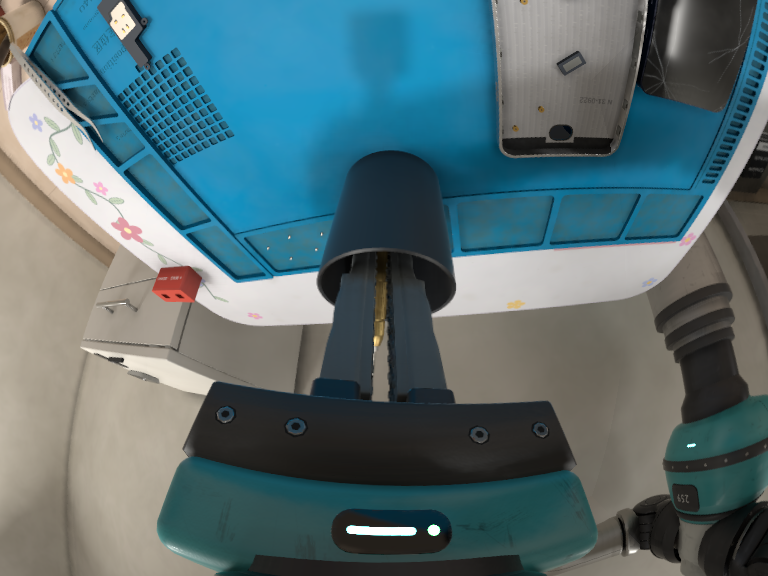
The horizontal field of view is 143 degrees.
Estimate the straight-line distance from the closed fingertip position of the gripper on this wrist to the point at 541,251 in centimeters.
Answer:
15.6

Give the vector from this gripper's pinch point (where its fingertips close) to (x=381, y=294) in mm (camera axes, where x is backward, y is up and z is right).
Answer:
(3, -20, 0)

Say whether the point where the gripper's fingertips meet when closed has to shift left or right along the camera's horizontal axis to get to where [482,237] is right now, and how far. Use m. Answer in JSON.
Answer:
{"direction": "right", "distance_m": 0.078}

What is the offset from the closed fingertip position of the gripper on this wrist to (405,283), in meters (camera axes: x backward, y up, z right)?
(0.041, -0.015, 0.010)

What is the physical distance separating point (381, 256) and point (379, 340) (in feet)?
0.149

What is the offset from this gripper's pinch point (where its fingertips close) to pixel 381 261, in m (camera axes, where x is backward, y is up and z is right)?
(0.003, -0.002, 0.000)

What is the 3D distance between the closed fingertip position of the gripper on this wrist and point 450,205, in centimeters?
6.7

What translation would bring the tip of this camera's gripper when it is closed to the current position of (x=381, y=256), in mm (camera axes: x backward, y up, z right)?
(3, 0, 0)

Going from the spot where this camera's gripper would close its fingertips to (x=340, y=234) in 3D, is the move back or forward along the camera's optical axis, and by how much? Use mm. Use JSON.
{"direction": "back", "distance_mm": 32}

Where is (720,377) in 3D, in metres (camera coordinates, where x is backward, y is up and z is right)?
(-0.230, -0.126, 0.473)

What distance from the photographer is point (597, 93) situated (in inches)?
4.31

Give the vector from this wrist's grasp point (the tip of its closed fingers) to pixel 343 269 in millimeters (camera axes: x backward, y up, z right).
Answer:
(-9, -6, -22)

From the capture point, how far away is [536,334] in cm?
69.7

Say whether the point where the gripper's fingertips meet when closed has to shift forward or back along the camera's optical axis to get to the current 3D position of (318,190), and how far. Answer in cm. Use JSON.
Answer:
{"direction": "forward", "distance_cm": 2.5}

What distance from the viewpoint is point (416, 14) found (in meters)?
0.093

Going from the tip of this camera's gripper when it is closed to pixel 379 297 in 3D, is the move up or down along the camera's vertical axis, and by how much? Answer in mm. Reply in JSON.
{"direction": "down", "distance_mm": 22}

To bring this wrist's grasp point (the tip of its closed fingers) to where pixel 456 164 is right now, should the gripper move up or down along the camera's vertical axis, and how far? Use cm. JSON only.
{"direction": "up", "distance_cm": 5.6}

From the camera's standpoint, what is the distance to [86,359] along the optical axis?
115.4 cm
